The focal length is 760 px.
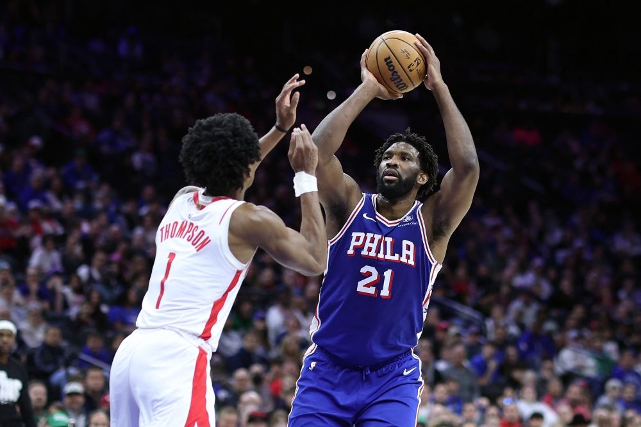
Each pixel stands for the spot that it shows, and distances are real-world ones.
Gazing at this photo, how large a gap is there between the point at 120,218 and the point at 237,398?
402 cm

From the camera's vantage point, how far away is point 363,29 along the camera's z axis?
73.0 feet

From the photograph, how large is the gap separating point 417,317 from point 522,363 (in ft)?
24.9

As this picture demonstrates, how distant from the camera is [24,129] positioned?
13125 millimetres

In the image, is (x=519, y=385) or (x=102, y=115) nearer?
(x=519, y=385)

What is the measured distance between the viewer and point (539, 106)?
68.6 feet

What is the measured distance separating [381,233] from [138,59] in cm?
1407

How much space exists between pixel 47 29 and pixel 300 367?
1092cm

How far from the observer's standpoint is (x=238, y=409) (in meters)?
9.13

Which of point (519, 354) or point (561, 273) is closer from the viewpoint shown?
point (519, 354)

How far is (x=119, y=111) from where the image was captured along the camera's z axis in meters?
14.7

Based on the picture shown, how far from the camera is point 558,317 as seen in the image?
1363cm

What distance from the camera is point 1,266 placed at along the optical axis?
10055mm

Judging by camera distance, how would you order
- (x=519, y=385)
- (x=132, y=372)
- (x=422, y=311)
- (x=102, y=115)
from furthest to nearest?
(x=102, y=115), (x=519, y=385), (x=422, y=311), (x=132, y=372)

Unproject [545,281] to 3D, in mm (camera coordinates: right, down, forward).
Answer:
(4434, 1347, 14922)

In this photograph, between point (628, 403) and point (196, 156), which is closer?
point (196, 156)

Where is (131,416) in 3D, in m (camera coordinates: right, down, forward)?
(-0.92, 0.99, 3.68)

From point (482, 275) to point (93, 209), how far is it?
7.28m

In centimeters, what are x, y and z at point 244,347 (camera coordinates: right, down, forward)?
(-105, 186, 1046)

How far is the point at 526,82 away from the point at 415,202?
17.7 metres

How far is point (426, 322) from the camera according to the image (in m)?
12.1

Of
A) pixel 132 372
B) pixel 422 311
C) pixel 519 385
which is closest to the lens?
pixel 132 372

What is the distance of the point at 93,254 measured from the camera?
36.6 feet
